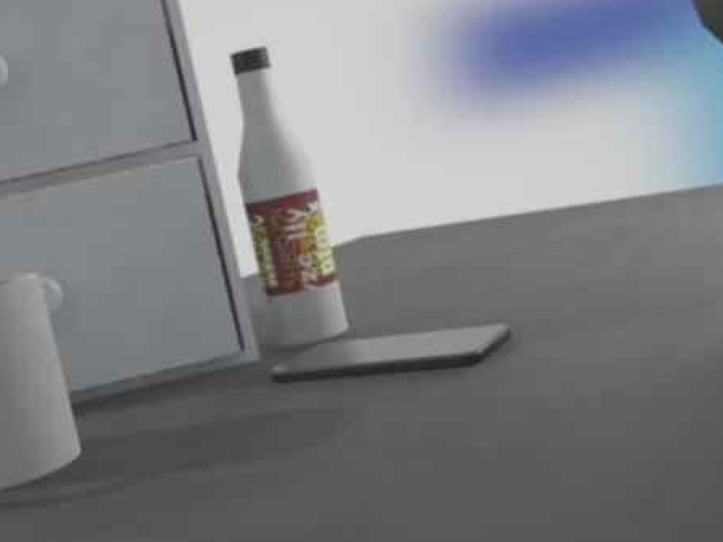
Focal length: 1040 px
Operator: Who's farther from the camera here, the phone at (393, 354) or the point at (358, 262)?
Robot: point at (358, 262)
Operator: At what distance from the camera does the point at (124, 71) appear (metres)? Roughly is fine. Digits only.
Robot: 0.73
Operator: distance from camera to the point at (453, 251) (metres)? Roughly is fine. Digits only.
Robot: 1.17
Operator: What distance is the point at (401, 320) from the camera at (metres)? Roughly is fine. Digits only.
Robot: 0.81
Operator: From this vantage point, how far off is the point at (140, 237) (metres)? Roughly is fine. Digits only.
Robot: 0.74
